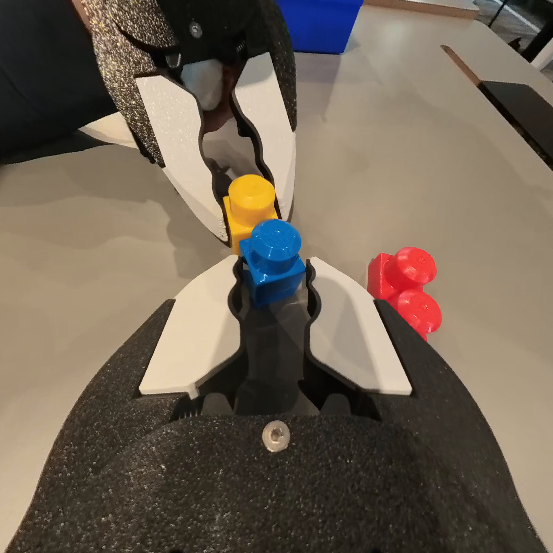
(1) Which lies at a shorter distance from the camera: point (309, 237) or point (431, 272)?
Solution: point (431, 272)
(2) camera to point (351, 337) distance pls
(Unit: inches)
Solution: 3.0in
(3) 5in — is point (547, 234) closer than that to the camera? Answer yes or no.
Solution: no
(4) Given point (149, 543) and point (178, 58), return the one farther from the camera.
Solution: point (178, 58)
(5) Camera-to-point (212, 15) range, in inches?
Solution: 4.4in
